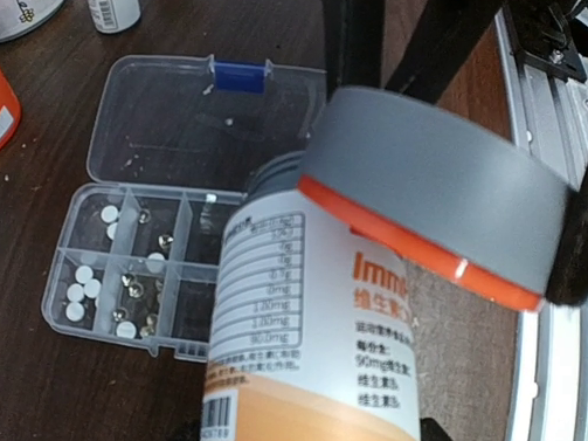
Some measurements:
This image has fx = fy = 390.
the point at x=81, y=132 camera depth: 19.3 centimetres
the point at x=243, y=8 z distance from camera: 25.1 centimetres
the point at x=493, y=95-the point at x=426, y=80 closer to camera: The point at x=426, y=80
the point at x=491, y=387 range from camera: 14.7 centimetres
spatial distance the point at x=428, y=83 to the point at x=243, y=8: 20.9 centimetres
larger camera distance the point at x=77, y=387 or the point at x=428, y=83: The point at x=77, y=387
